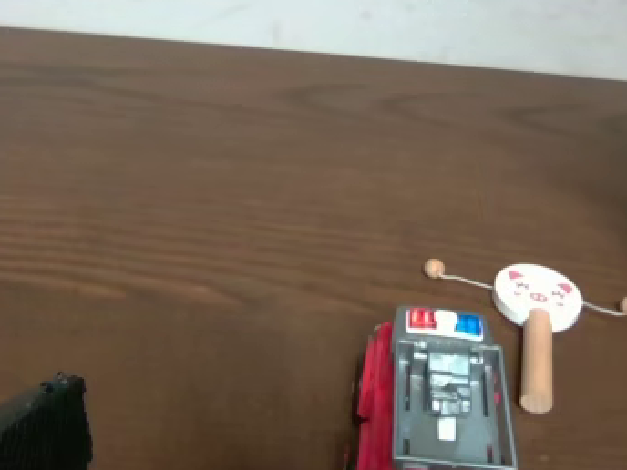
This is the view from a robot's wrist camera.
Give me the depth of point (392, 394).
Somewhere near 21.1 centimetres.
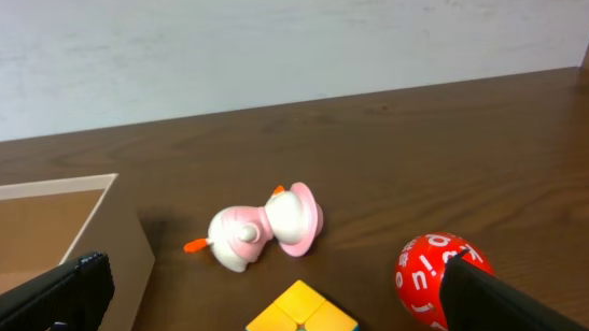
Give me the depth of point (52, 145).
Somewhere near 55.9 centimetres.
